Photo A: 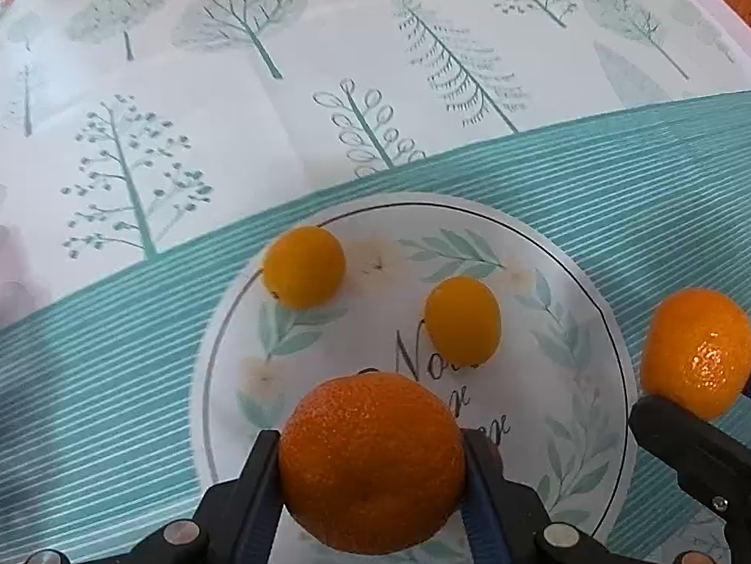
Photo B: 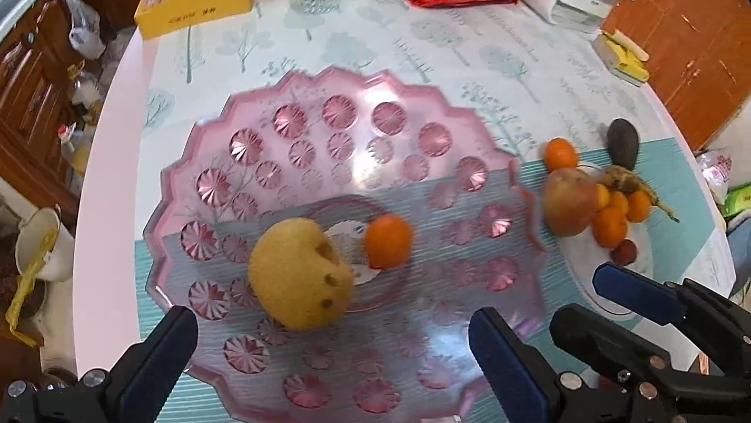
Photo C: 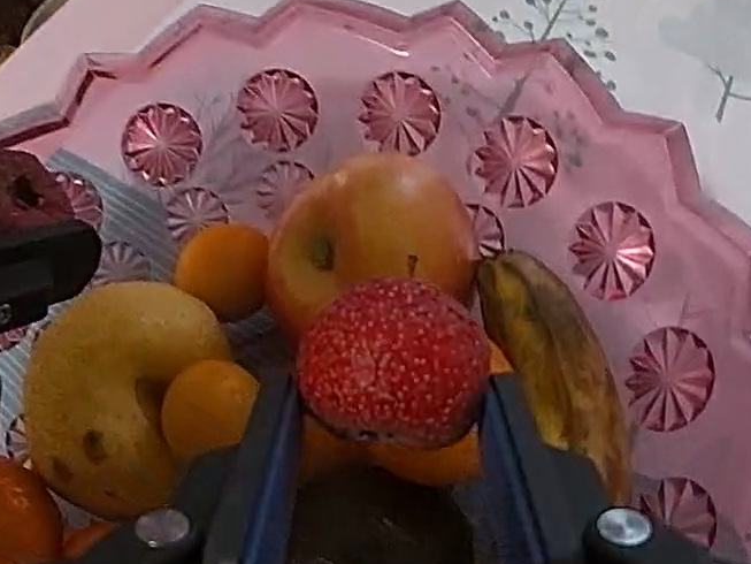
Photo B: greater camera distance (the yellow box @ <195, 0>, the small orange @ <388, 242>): yellow box
